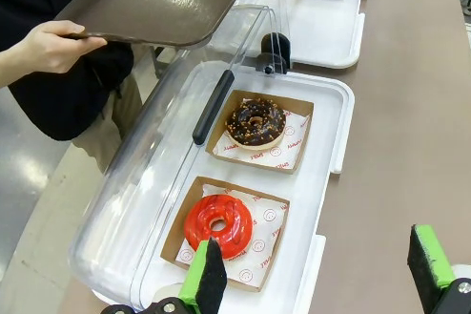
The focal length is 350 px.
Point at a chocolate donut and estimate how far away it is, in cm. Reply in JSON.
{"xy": [256, 125], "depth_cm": 53.1}
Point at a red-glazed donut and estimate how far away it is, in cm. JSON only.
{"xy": [215, 208], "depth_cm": 45.0}
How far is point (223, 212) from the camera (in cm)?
44.9
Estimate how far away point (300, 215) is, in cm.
47.4
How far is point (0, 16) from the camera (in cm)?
44.8
